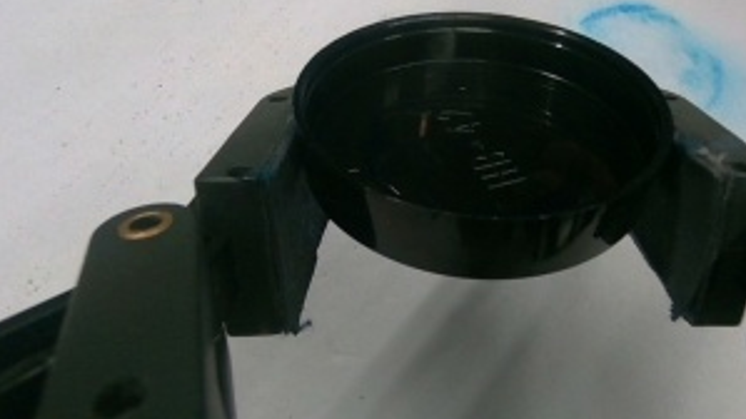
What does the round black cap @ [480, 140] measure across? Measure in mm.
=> 58 mm
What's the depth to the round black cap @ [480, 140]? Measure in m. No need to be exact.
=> 0.10 m
